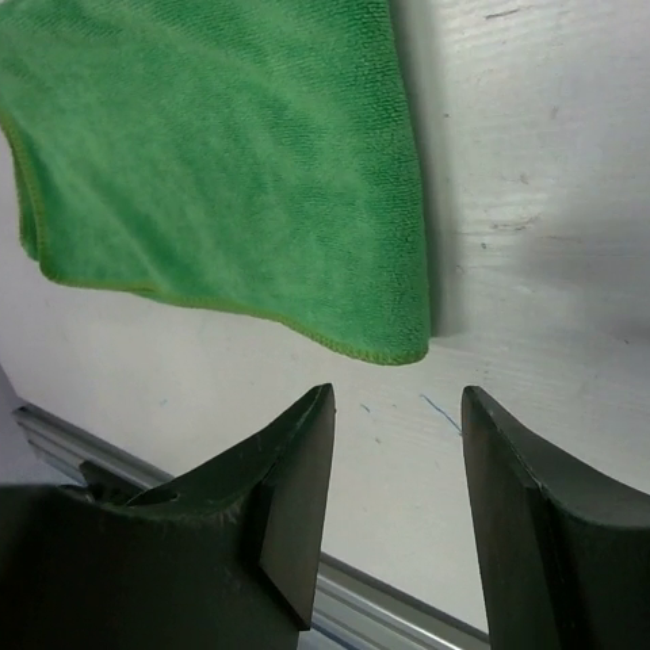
How much do the fingers need to go left or right to get in line with the green towel located at (215, 149)? In centimetres, please.
left by 7.3

Report the depth value at the green towel located at (215, 149). In centimetres, please. Digits only.
21.2

